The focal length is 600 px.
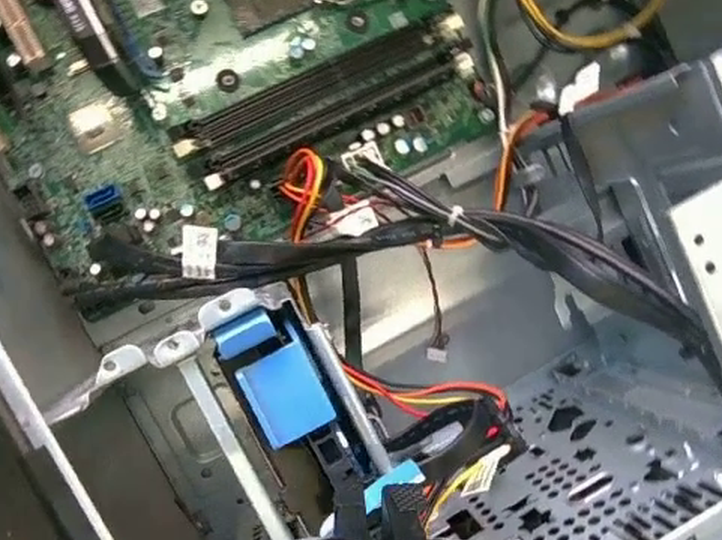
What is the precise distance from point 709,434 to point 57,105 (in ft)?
1.057

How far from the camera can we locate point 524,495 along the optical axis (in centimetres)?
26.0

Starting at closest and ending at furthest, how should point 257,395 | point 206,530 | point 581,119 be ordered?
point 257,395 < point 581,119 < point 206,530

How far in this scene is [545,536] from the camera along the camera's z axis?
0.749 ft

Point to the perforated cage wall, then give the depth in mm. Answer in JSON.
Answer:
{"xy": [613, 518], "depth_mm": 220}

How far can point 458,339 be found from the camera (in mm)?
347

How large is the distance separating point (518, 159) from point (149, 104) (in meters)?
0.190

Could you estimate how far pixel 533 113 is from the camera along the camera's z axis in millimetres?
305

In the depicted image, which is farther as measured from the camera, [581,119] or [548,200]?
[548,200]

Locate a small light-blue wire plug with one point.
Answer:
(406, 473)

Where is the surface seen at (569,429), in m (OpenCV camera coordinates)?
(0.102, 0.079, 0.294)

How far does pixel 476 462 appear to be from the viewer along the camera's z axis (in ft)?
0.657

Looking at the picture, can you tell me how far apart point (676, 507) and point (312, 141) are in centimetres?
21.8

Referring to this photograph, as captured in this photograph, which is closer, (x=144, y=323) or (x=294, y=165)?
(x=294, y=165)

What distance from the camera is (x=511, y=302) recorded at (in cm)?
35.2

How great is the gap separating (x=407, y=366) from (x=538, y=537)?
128 mm

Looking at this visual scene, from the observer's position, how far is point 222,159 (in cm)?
29.7

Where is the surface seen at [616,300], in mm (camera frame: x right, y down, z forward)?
(97, 12, 229)

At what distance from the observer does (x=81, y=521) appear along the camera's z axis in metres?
0.152
